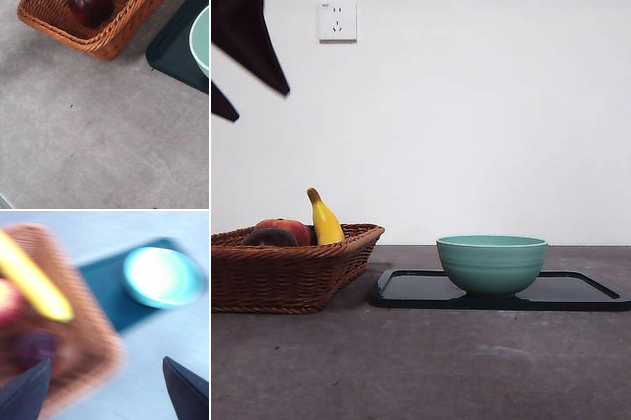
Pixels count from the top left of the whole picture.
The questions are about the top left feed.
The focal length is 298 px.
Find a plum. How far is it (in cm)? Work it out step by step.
Location: (90, 4)
Edges: (70, 9), (113, 9)
Apparent size = 113 - 70 = 43 px
Actual size ≈ 6.5 cm
Depth = focal length · actual size / apparent size = 298 · 6.5 / 43 = 45.0 cm
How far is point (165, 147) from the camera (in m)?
0.34
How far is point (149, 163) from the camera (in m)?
0.34
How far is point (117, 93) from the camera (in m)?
0.40
